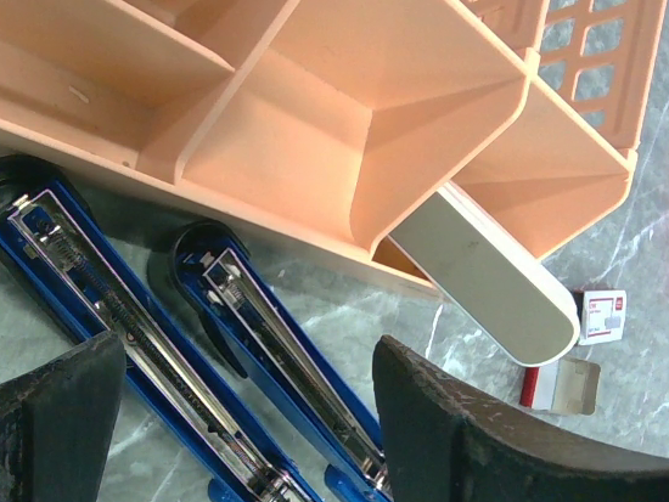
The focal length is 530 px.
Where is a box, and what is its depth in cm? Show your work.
Position in the image: (603, 304)
Edges: (601, 291), (601, 342)
Size in pixels = 342 - 291 = 51 px
Physical size ≈ 3.8 cm
Distance from the camera = focal length × physical size / size in pixels = 530 × 3.8 / 51 = 39.5 cm
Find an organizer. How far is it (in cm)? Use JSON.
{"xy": [277, 108], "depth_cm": 17.9}
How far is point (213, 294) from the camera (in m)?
0.179
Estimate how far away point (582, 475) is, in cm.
5.2
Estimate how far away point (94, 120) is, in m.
0.158
